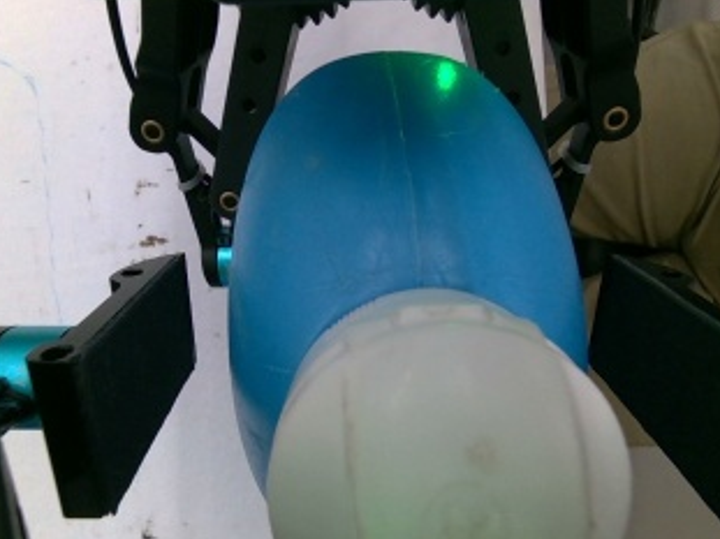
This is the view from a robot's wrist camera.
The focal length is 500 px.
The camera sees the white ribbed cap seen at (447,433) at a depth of 5 cm.
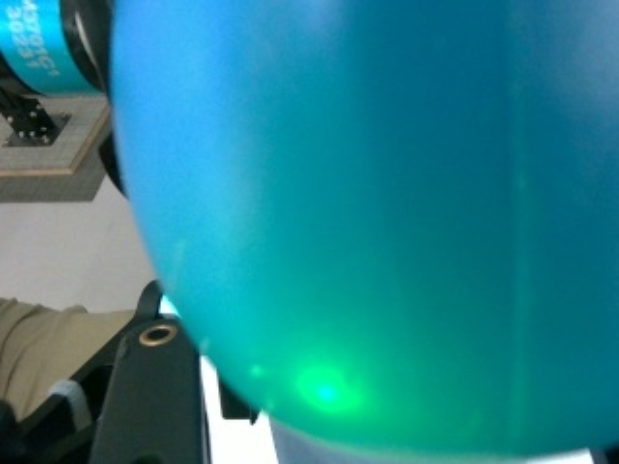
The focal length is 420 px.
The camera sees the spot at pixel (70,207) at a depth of 106 cm.
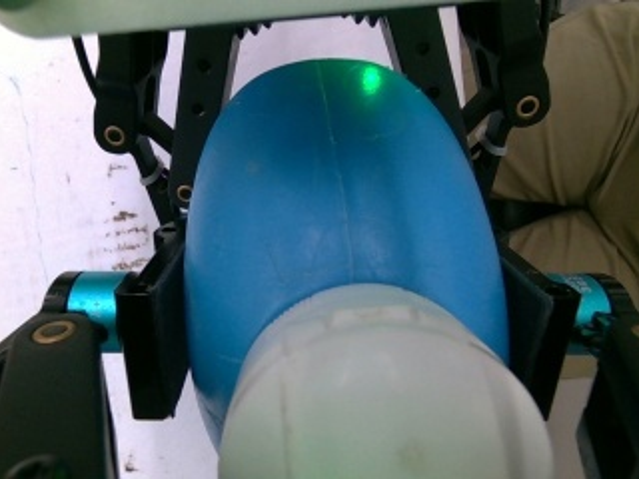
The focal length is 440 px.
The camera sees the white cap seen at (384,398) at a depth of 5 cm.
